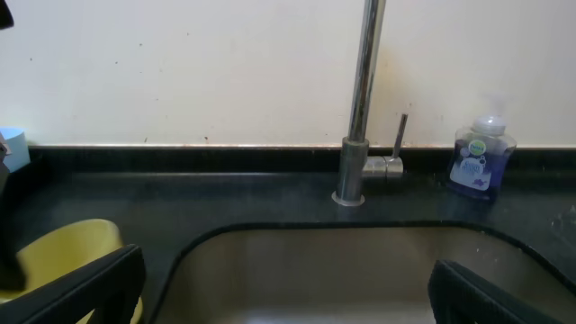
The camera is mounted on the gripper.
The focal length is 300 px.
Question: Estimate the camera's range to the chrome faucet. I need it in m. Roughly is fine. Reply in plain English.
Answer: The distance between the camera and the chrome faucet comes out to 0.38 meters.

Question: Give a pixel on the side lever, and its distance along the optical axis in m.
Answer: column 400, row 135, 0.42 meters

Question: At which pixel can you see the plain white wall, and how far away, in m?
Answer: column 180, row 72, 0.44 meters

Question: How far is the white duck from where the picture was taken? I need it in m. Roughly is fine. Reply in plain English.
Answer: This photo doesn't show any white duck.

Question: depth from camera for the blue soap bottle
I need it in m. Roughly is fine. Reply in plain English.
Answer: The blue soap bottle lies at roughly 0.43 meters from the camera.

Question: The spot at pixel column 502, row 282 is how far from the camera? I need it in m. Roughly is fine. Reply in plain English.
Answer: The distance between the camera and the spot at pixel column 502, row 282 comes out to 0.37 meters.

